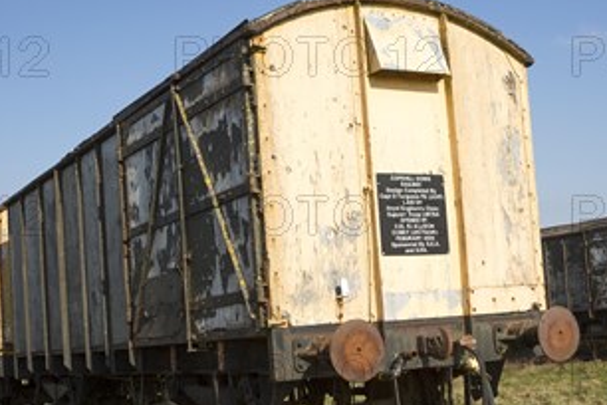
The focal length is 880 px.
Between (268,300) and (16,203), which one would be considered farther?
(16,203)

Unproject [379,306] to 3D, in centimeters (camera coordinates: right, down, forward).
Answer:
(66, 90, 753)

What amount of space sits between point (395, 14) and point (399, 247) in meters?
2.14

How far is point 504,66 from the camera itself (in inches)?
342

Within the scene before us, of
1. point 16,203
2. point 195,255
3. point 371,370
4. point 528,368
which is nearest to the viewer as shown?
point 371,370

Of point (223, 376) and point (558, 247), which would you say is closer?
point (223, 376)

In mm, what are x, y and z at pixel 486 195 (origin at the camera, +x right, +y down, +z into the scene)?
(1758, -69, 8312)

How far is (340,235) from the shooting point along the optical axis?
749 cm

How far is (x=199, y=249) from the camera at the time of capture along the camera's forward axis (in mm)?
8369

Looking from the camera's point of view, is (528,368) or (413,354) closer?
(413,354)

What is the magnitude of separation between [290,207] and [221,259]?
0.96 meters

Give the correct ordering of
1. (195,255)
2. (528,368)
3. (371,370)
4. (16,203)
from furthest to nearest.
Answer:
(528,368) → (16,203) → (195,255) → (371,370)

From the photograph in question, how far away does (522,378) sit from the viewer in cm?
2040

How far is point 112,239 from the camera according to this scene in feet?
34.6

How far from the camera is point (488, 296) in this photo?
26.7 feet

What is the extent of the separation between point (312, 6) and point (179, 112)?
179 cm

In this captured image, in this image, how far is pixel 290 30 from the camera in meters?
7.65

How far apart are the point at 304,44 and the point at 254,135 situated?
0.98 m

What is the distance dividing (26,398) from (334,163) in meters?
10.9

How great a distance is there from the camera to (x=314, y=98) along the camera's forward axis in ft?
25.1

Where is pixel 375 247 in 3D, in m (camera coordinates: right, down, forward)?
(0.63, 0.39, 7.63)

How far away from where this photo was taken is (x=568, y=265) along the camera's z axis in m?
25.7

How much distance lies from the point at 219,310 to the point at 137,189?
239 cm
